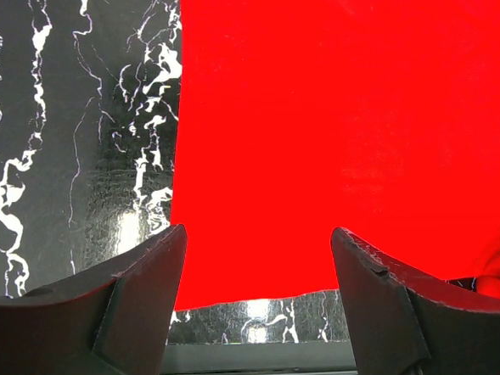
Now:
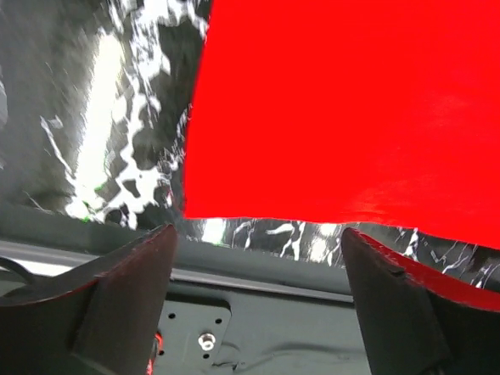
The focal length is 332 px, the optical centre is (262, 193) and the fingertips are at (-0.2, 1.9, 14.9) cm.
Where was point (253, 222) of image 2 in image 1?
[253, 319]
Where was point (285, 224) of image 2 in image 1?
[278, 315]
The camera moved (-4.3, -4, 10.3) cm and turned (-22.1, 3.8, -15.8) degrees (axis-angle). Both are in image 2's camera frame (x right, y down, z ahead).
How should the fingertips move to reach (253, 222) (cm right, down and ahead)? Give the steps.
Same point in image 1: (253, 319)
Lens distortion: small
With the camera's turn undone = (253, 319) rotated by (22.1, -3.8, 15.8) degrees = (217, 178)
Parallax in y = 178 − 222 = -44 px
Pixels from centre = 178 − 193 = -15 px
Depth = (focal length × move down − pixels from centre × move ahead) ÷ parallax = (332 × (-4) − (-15) × 10.3) ÷ (-44) = (-1328 − (-154.5)) ÷ (-44) = -1173.5 ÷ (-44) = 26.7 cm
Right of the camera = (x − centre x) × depth ÷ focal length = (253 − 262) × 26.7 ÷ 332 = -0.7 cm
Down from the camera = (y − centre y) × depth ÷ focal length = (222 − 193) × 26.7 ÷ 332 = 2.3 cm
Offset = (right, down, depth) − fingertips = (-0.7, 2.3, 26.7) − (-0.2, 1.9, 14.9) = (-0.5, 0.4, 11.8) cm
Between the fingers? no
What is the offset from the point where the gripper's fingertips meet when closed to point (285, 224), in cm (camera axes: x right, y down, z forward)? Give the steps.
Same point in image 1: (278, 315)
Lens distortion: small
With the camera's turn undone = (278, 315) rotated by (22.1, -3.8, 15.8) degrees = (241, 180)
Parallax in x = 241 − 285 = -44 px
Pixels from centre = 241 − 262 = -21 px
Depth = (focal length × move right − pixels from centre × move ahead) ÷ parallax = (332 × (-4.3) − (-21) × 10.3) ÷ (-44) = (-1427.6 − (-216.3)) ÷ (-44) = -1211.3 ÷ (-44) = 27.5 cm
Right of the camera = (x − centre x) × depth ÷ focal length = (285 − 262) × 27.5 ÷ 332 = 1.9 cm
Down from the camera = (y − centre y) × depth ÷ focal length = (224 − 193) × 27.5 ÷ 332 = 2.6 cm
Offset = (right, down, depth) − fingertips = (1.9, 2.6, 27.5) − (-0.2, 1.9, 14.9) = (2.1, 0.7, 12.6) cm
Between the fingers? no
